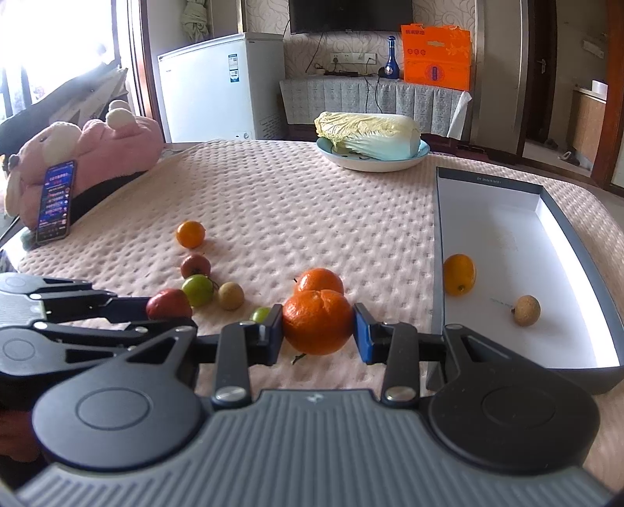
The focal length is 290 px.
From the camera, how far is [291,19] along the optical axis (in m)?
1.727

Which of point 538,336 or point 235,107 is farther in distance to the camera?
point 235,107

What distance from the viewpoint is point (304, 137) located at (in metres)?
1.942

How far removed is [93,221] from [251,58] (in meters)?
1.603

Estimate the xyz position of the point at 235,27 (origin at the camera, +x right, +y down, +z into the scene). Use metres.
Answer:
(-0.692, -1.806, 1.910)

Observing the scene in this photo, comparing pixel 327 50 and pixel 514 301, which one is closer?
pixel 514 301

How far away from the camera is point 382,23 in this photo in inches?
61.36

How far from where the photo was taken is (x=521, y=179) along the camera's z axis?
1.434ft

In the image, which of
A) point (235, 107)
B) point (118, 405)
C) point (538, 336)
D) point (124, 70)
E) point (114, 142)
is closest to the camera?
point (118, 405)

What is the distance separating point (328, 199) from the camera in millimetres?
388

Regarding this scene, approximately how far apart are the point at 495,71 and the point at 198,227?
213.6 centimetres

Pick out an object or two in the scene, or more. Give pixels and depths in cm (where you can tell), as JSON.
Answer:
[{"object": "white fridge", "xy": [220, 88], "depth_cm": 166.1}, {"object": "grey box", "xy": [438, 250]}, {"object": "brown longan", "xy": [527, 310], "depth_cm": 18.2}, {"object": "pink plush toy", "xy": [90, 156], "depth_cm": 40.9}, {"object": "small orange fruit", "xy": [459, 274], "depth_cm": 21.5}, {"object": "napa cabbage", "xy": [369, 135], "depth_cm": 45.3}]

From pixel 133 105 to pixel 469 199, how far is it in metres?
2.538

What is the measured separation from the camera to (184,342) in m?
0.078

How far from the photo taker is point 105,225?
36.5 centimetres

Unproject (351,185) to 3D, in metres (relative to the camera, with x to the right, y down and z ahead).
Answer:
(0.052, -0.079, 0.421)

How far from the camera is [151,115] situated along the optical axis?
195.4 centimetres

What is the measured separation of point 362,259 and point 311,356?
11.8 cm
